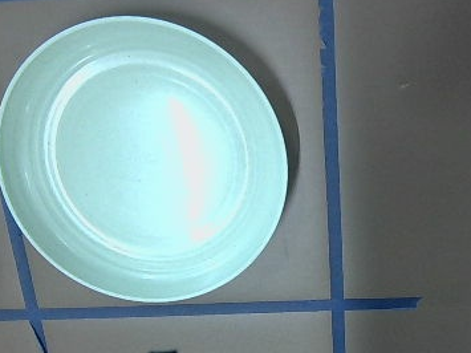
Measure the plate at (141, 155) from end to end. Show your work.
Physical size ≈ 19.8 cm
Edge pixels: (33, 52), (247, 266)
Size in the image = sqrt((247 - 33)^2 + (266 - 52)^2) = 303 px
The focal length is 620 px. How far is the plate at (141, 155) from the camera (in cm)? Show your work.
Depth = focal length * physical size / size in the image = 620 * 19.8 / 303 = 40.5 cm
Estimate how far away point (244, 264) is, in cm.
44.2
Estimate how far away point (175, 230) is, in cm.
45.2
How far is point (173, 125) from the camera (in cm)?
42.8
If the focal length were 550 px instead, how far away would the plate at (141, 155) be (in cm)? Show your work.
Depth = focal length * physical size / size in the image = 550 * 19.8 / 303 = 35.9 cm
